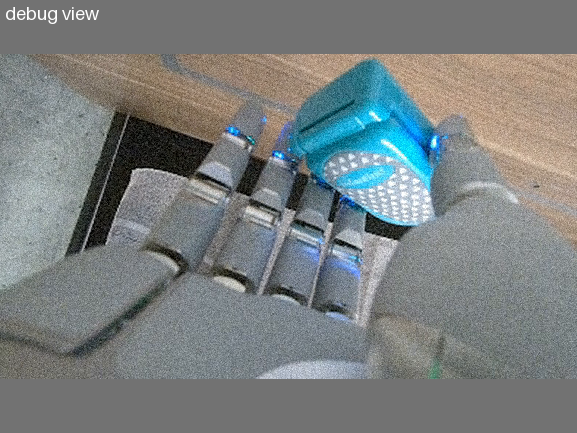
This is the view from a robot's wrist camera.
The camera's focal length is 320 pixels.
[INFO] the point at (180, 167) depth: 63.0 cm
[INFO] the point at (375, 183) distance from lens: 12.8 cm
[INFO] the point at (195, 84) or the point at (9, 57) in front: the point at (195, 84)
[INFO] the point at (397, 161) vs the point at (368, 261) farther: the point at (368, 261)
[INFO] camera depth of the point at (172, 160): 63.2 cm
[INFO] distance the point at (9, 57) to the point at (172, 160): 22.9 cm
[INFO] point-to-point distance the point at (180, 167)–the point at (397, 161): 56.8 cm
